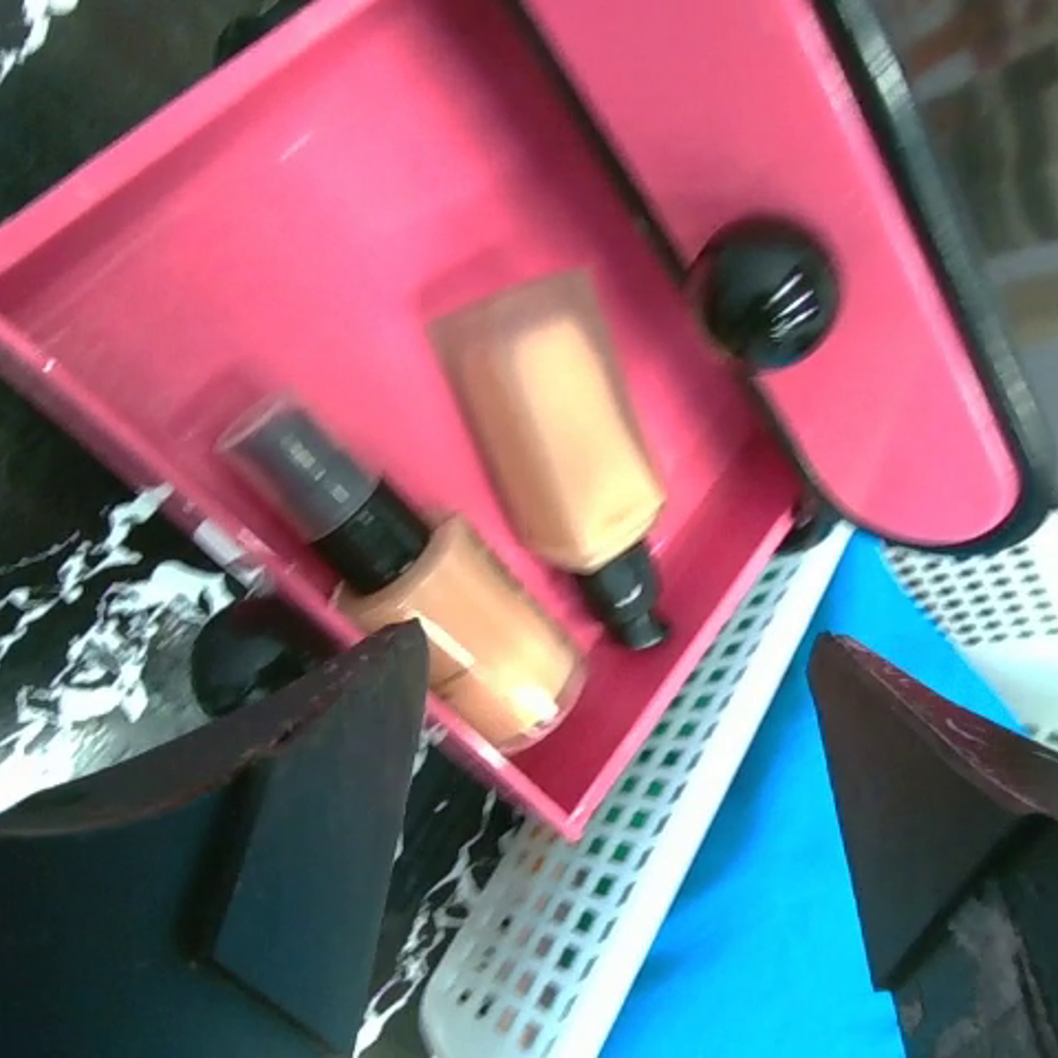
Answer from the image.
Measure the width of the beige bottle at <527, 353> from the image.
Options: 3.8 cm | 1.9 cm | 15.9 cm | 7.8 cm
3.8 cm

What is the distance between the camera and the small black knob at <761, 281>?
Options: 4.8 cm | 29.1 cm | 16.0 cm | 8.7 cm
16.0 cm

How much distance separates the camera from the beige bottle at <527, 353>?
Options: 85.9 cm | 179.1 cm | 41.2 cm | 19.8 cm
19.8 cm

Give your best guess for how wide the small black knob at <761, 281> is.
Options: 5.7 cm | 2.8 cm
2.8 cm

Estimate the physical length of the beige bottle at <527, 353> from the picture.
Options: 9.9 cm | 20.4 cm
9.9 cm

